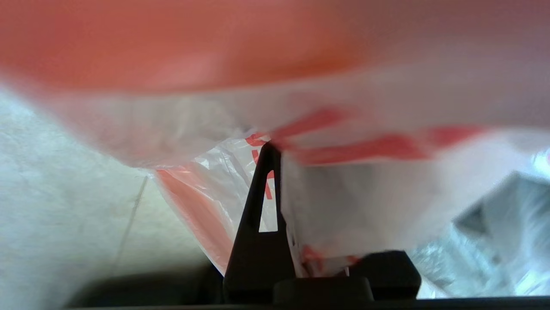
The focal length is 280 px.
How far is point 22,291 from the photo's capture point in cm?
50.6

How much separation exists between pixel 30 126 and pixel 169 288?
0.35 metres

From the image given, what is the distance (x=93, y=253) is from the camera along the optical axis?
0.48 m

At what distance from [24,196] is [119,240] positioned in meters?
0.15

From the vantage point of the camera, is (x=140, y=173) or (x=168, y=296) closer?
(x=140, y=173)

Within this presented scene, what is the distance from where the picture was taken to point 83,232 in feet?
1.45

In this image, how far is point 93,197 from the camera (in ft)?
1.31

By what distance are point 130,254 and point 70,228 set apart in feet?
0.36

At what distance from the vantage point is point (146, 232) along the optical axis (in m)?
0.47

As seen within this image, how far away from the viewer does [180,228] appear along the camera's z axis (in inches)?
18.85

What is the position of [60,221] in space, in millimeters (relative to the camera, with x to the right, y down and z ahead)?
(-318, 95, 418)

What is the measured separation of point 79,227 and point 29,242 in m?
0.08

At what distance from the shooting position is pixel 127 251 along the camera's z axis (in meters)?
0.49

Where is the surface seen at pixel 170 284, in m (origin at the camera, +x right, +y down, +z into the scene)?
(-0.198, 0.245, 0.541)

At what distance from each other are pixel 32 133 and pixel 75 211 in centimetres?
13.9

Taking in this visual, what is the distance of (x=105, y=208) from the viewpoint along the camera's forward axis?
417mm

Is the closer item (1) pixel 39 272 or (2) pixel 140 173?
(2) pixel 140 173

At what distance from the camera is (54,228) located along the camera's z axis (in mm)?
424

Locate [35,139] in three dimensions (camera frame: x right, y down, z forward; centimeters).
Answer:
(-27.9, -2.1, 32.9)

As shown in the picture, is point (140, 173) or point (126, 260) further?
point (126, 260)

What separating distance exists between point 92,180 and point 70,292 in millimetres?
313
